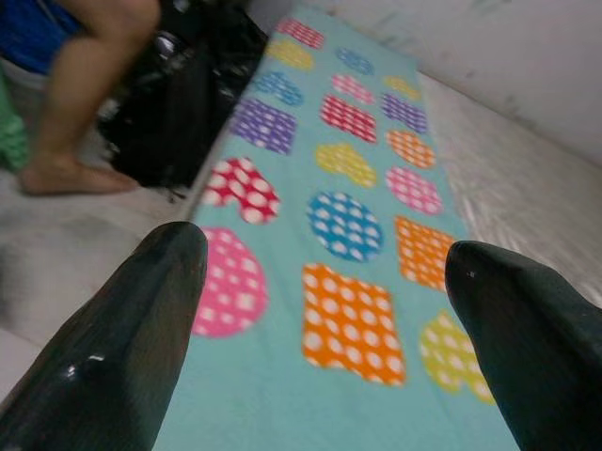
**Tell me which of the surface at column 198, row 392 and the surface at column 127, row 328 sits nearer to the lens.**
the surface at column 127, row 328

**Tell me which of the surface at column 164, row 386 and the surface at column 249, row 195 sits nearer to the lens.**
the surface at column 164, row 386

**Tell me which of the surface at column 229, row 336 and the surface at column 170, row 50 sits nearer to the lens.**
the surface at column 229, row 336

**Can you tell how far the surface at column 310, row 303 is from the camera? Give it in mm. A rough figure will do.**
463 mm

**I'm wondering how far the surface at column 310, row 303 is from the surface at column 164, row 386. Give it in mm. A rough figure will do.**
395 mm

